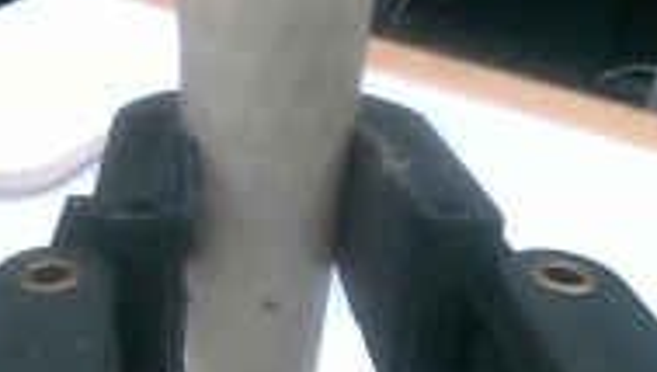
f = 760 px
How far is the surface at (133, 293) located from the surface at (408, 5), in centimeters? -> approximately 215.0 centimetres
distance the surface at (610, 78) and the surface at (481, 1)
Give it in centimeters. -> approximately 39.4 centimetres
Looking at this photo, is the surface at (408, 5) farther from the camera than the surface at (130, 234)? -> yes
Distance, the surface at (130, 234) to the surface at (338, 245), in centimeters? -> approximately 3.6 centimetres
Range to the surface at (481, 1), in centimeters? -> approximately 207.3 centimetres
